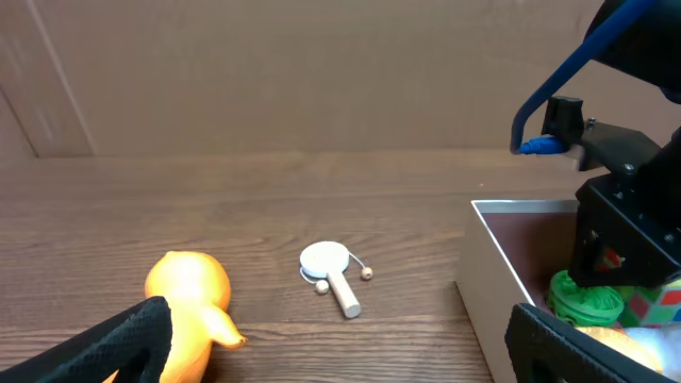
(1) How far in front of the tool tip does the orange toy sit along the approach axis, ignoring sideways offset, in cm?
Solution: 13.6 centimeters forward.
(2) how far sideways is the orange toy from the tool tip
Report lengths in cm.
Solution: My estimate is 11.8 centimeters to the left.
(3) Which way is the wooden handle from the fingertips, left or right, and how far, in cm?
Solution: 0.5 centimeters to the right, approximately.
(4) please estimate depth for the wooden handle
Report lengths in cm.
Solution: About 29.6 centimeters.
